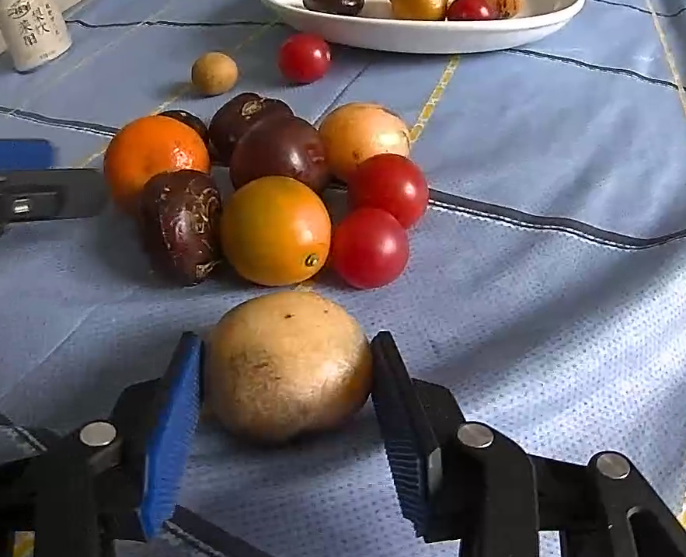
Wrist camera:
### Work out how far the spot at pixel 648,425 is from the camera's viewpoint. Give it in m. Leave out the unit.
0.123

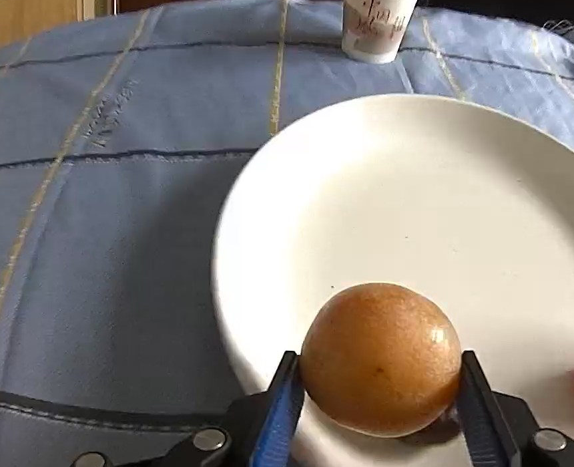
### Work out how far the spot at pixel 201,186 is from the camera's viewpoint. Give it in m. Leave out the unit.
0.244

